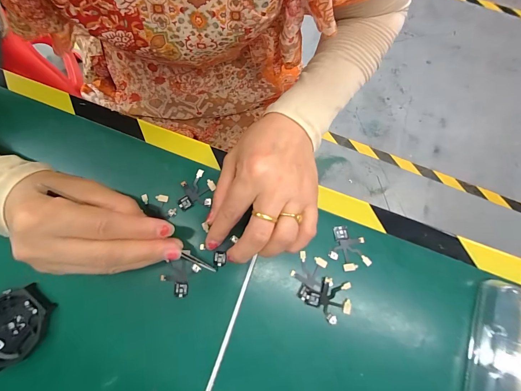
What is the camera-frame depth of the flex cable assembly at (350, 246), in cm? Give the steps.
Edge pixels: (345, 226), (346, 272)
Actual size across the line of sight ≈ 3.8 cm
Apparent size = √((346 − 345)² + (272 − 226)²) = 46 px
Focal length ≈ 270 px
Depth = focal length × actual size ÷ apparent size = 270 × 3.8 ÷ 46 = 22.3 cm
